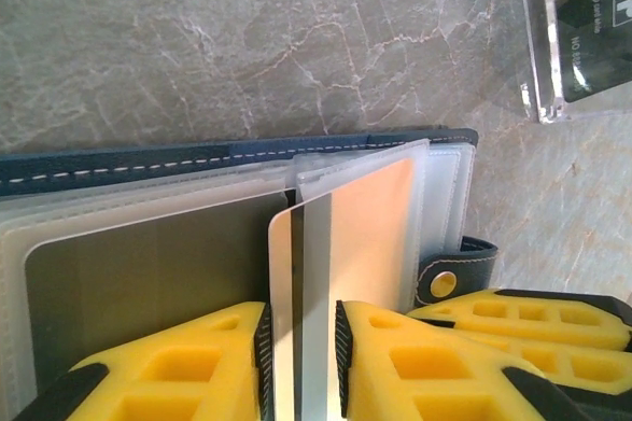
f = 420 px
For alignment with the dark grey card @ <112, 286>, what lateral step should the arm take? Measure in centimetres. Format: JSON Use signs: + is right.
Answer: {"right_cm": -3.0}
